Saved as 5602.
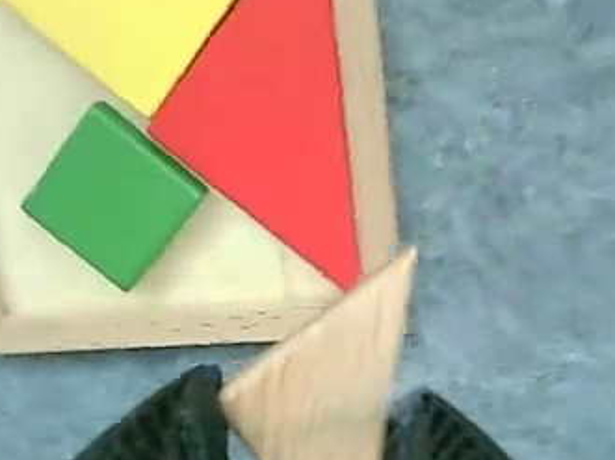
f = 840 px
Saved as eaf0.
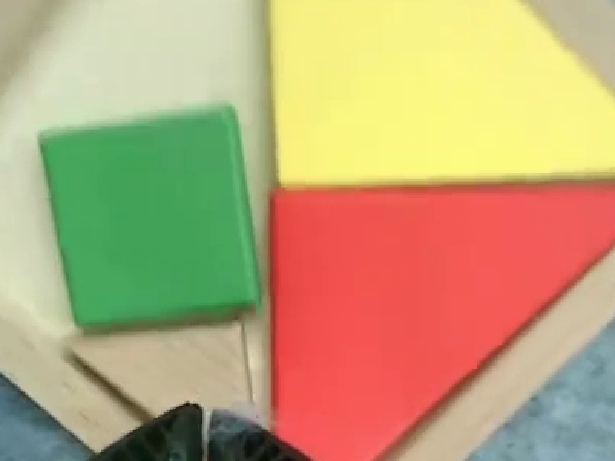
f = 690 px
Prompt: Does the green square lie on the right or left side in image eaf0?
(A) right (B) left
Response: B

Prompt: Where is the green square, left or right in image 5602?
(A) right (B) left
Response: B

